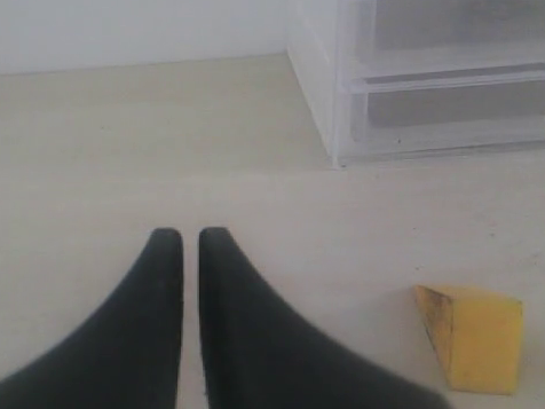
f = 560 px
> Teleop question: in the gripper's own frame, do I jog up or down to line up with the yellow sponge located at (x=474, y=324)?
down
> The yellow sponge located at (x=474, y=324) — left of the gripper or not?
no
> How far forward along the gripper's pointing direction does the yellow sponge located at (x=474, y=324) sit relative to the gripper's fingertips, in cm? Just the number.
13.1
